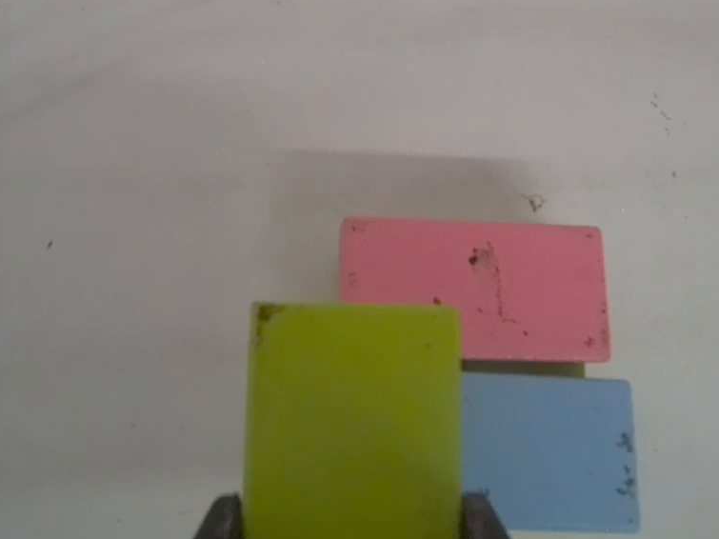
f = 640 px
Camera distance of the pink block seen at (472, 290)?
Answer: ~5.7 inches
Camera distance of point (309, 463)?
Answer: ~3.6 inches
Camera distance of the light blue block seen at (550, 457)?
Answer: ~5.7 inches
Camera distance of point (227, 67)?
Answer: ~6.9 inches
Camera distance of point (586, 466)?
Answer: ~5.7 inches
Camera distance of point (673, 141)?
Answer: ~7.4 inches
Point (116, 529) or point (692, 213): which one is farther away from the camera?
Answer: point (692, 213)
